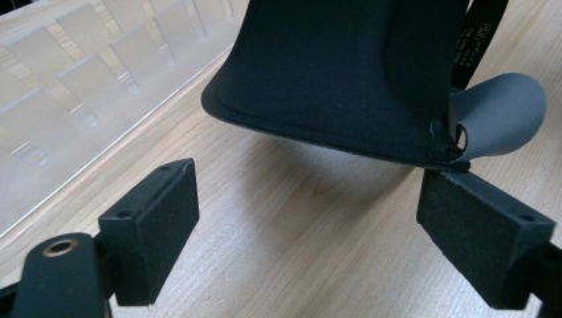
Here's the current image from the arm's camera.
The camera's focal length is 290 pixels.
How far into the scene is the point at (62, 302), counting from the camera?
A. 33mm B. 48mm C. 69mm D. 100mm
B. 48mm

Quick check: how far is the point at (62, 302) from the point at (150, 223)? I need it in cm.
2.2cm

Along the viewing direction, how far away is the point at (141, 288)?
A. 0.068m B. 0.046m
A. 0.068m

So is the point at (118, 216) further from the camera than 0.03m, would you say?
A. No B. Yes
B. Yes

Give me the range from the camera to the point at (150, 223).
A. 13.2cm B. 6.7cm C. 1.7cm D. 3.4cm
B. 6.7cm

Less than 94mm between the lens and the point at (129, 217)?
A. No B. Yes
B. Yes

